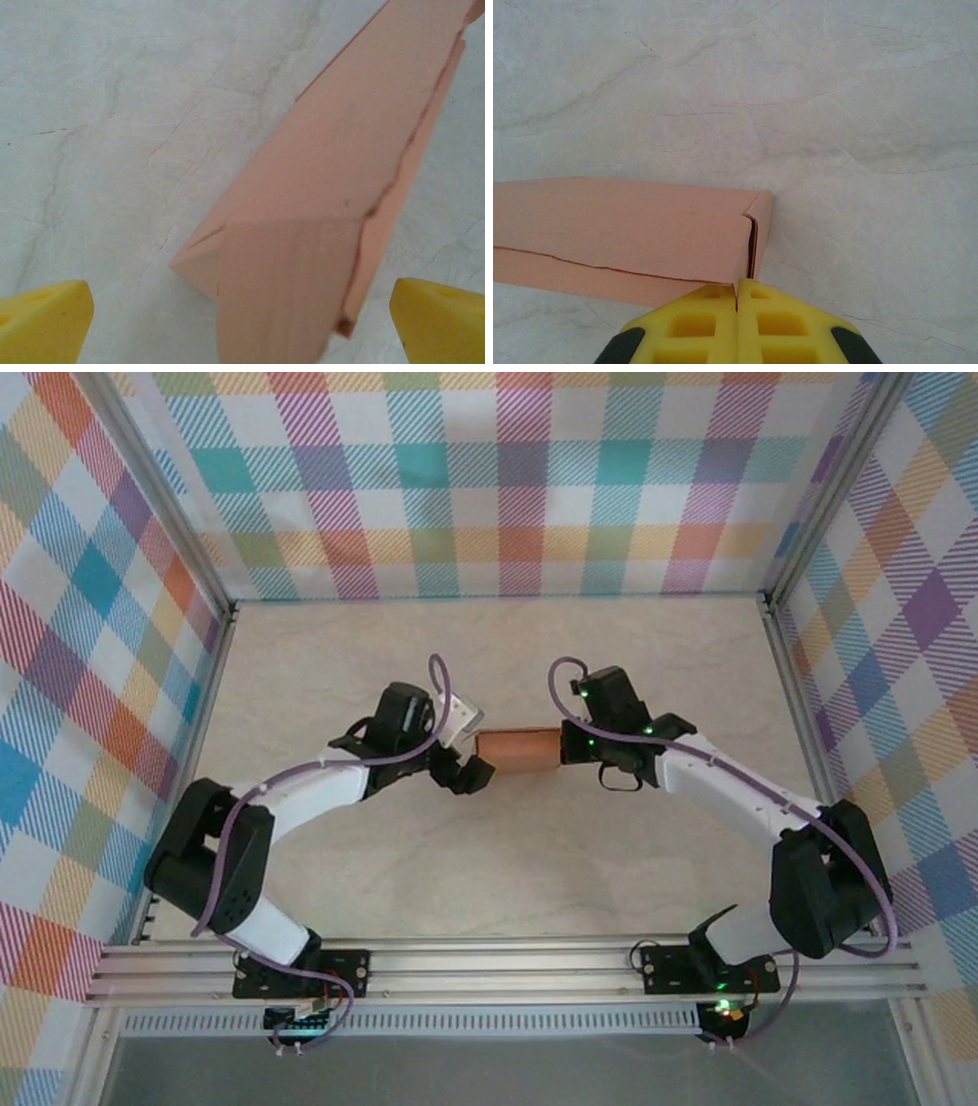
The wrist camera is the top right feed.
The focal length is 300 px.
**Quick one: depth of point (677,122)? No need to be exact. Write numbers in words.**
two hundred forty-eight millimetres

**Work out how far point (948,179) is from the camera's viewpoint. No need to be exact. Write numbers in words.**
one hundred ninety-one millimetres

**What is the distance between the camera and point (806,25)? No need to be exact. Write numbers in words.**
two hundred thirty-four millimetres

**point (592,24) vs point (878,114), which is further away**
point (592,24)

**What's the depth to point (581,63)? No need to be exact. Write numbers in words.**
two hundred eighty-five millimetres

